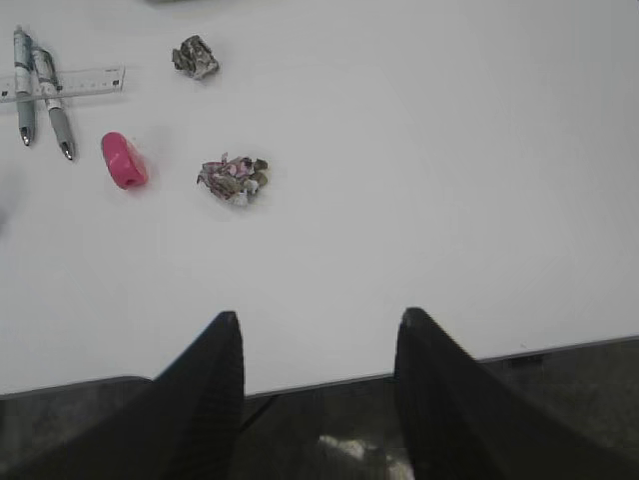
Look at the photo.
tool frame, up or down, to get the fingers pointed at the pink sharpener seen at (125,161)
Move the gripper down.
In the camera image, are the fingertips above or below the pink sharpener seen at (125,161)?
The fingertips appear below the pink sharpener seen at (125,161) in the camera image.
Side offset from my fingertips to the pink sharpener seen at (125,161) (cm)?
About 13.6 cm left, I think.
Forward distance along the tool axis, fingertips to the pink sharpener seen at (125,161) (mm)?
251 mm forward.
